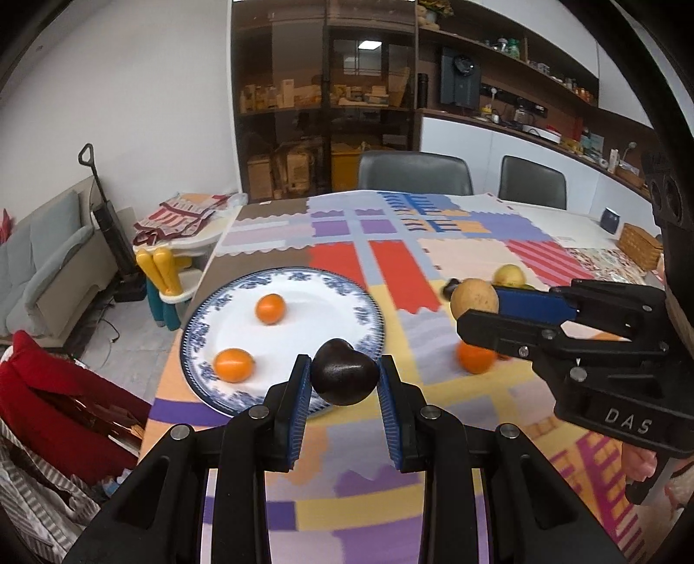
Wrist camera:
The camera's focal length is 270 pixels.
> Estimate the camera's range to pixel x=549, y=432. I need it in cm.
17.1 centimetres
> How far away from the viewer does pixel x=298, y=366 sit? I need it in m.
0.110 metres
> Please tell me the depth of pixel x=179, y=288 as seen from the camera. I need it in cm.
109.3 centimetres
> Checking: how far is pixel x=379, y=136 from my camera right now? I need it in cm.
120.1 centimetres
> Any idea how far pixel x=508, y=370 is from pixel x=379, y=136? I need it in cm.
132.2 centimetres
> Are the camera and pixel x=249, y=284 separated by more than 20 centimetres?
yes
